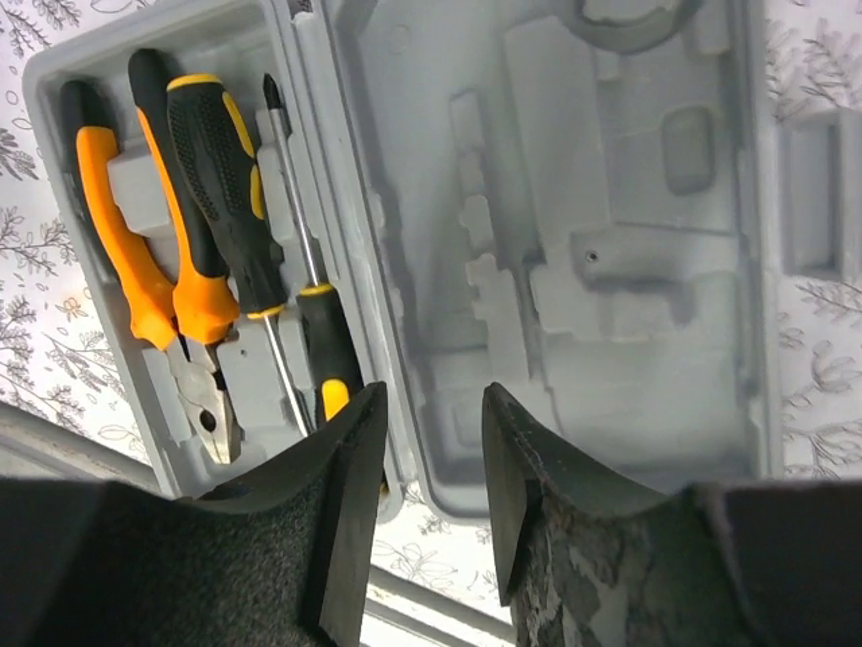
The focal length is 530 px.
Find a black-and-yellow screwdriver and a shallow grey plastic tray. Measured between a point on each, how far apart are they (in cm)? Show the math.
Black-and-yellow screwdriver: pixel (210, 138), depth ≈ 17.6 cm
Shallow grey plastic tray: pixel (546, 221), depth ≈ 18.2 cm
Difference in the image plane ≈ 11.7 cm
Depth difference = 18.2 - 17.6 = 0.6 cm
Straight-line distance = √(difference in the image plane² + depth difference²) = √(11.7² + 0.6²) = 11.7 cm
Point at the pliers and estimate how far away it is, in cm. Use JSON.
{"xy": [183, 317], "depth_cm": 20.9}
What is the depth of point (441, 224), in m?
0.193
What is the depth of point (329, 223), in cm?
18.9
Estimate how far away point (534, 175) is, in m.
0.179
